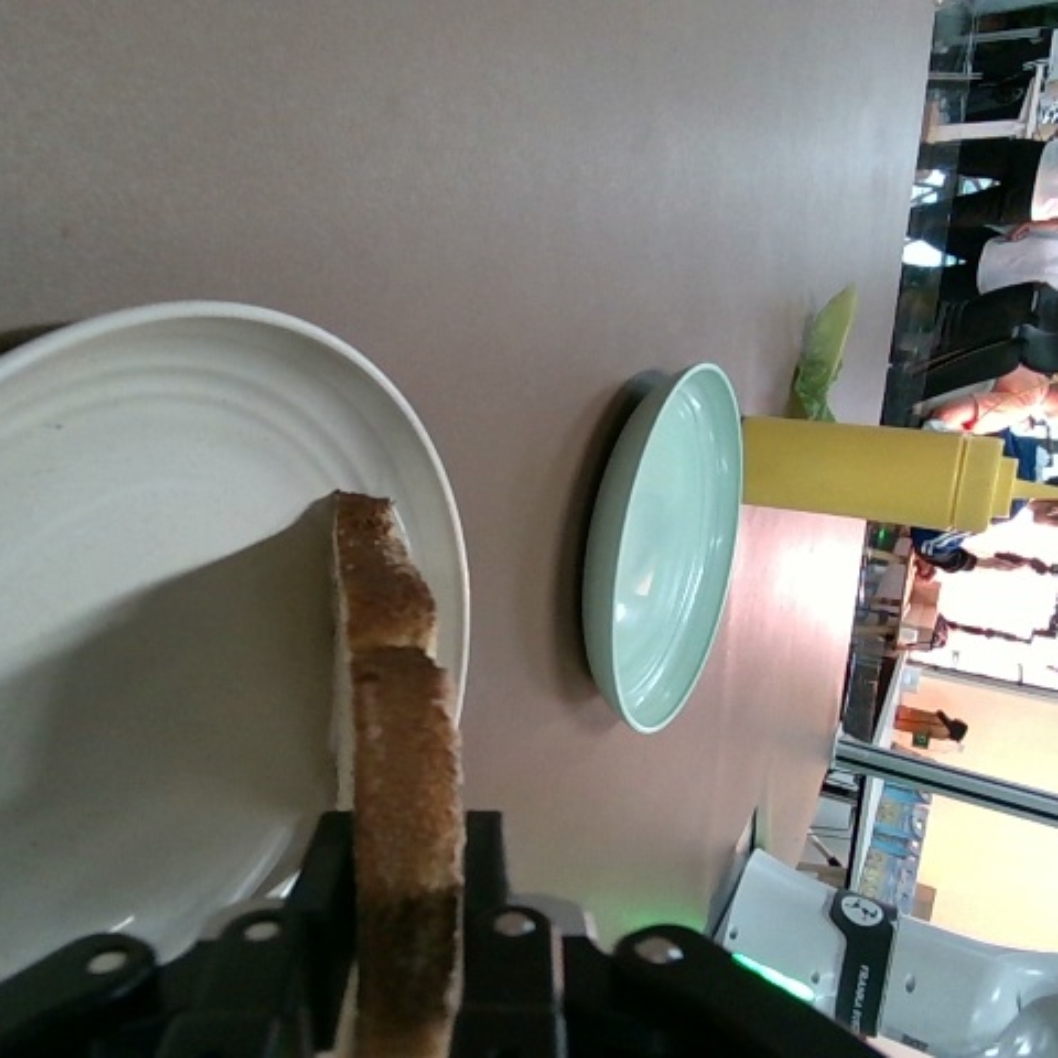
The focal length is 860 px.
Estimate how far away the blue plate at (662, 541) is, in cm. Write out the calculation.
Physical span ≈ 19.6 cm
Edge pixels: (631, 725), (690, 369)
Apparent span = √((690 − 631)² + (725 − 369)²) = 361 px
Distance = focal length × physical span / apparent span = 860 × 19.6 / 361 = 46.7 cm
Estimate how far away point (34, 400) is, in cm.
16.4
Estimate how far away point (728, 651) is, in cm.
71.1
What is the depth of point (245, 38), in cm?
20.4
